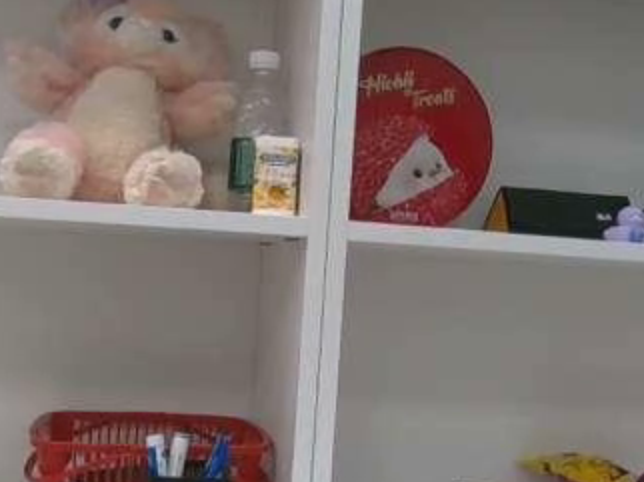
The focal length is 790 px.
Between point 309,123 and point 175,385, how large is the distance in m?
0.369

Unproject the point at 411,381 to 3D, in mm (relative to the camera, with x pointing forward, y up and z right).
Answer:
(1010, -181, 113)

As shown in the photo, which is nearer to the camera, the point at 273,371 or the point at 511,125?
the point at 273,371

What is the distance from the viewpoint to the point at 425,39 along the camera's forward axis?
1.025 m

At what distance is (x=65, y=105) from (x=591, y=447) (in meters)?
0.801

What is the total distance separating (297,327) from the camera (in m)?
0.757

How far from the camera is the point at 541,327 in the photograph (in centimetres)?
105.7

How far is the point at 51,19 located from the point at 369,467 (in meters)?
0.671

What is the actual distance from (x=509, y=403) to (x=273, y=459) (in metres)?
0.377

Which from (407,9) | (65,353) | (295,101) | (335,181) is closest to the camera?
(335,181)

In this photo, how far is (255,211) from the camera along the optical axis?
2.541 feet

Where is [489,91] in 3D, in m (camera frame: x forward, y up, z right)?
(1.047, 0.188, 0.209)

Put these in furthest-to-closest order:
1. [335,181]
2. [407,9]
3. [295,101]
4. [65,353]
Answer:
1. [407,9]
2. [65,353]
3. [295,101]
4. [335,181]

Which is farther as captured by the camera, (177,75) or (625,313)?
(625,313)

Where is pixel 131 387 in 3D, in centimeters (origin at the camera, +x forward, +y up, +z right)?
(91.7, -17.6, -23.1)

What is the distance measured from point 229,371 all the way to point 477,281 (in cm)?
34.1

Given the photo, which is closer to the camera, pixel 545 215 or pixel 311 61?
pixel 311 61

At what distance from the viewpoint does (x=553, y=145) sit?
3.507 ft

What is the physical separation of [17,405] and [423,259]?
533 millimetres

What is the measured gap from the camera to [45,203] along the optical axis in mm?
672

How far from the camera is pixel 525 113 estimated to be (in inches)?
41.71

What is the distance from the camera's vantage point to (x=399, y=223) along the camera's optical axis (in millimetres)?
930

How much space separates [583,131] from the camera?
3.543 feet
